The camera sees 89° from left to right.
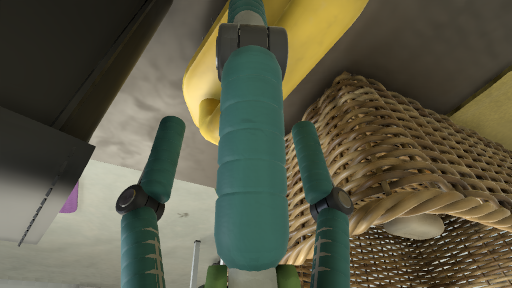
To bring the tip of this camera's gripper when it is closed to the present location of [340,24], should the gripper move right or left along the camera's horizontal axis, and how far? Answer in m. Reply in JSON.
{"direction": "right", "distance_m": 0.041}

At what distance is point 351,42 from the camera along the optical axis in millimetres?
198

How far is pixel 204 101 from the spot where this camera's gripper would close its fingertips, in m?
0.063

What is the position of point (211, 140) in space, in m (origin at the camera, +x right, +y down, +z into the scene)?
(-0.027, -0.002, 0.157)

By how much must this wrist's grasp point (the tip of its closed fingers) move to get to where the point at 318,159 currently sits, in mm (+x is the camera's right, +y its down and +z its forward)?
(38, 26, 1)

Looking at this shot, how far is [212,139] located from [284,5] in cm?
8.4

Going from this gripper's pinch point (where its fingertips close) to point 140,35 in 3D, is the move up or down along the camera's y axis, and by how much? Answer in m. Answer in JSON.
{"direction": "up", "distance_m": 0.030}

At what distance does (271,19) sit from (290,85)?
0.049 metres

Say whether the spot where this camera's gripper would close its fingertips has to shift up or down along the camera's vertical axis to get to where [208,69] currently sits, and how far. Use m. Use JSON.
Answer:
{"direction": "up", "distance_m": 0.029}

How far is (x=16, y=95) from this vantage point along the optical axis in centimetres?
7.1

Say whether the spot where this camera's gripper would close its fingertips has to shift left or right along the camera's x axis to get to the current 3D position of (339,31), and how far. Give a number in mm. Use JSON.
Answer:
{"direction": "right", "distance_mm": 41}

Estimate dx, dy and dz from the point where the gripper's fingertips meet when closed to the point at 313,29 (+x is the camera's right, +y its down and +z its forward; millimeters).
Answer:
(30, -27, -25)

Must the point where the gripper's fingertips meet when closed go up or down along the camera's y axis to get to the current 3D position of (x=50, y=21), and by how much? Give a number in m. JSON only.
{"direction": "up", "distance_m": 0.022}

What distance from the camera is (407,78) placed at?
22.5cm

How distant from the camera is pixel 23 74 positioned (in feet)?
0.243

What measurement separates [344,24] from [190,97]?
0.116 meters

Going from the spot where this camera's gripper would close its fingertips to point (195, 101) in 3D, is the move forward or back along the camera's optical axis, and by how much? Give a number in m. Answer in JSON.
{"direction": "forward", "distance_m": 0.059}

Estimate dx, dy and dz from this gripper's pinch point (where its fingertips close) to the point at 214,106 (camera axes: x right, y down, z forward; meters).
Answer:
(-0.021, -0.007, 0.048)

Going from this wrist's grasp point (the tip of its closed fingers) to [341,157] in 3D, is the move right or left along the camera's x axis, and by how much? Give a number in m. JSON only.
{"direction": "right", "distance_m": 0.061}

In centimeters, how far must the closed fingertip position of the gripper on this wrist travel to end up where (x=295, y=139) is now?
3.7
